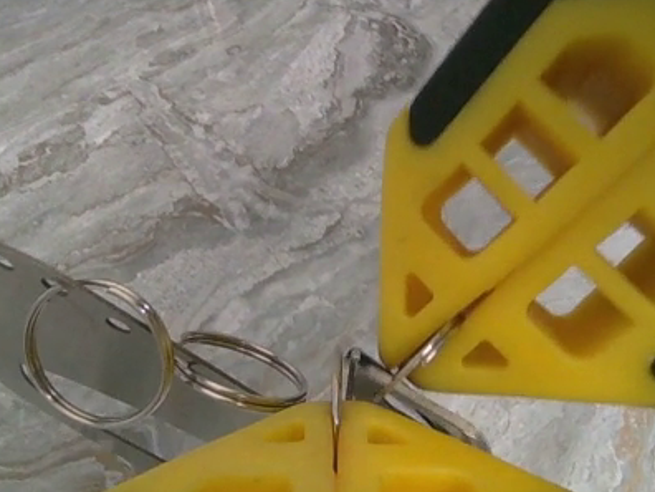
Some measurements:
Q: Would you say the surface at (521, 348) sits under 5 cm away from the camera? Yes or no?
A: no
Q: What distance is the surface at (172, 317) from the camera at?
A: 36 cm
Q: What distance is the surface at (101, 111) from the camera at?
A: 48 cm
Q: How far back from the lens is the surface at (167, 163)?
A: 44 cm
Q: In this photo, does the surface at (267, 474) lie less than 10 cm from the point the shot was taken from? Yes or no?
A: yes
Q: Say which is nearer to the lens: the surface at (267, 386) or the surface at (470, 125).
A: the surface at (470, 125)
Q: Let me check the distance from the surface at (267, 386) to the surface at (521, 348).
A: 25 cm
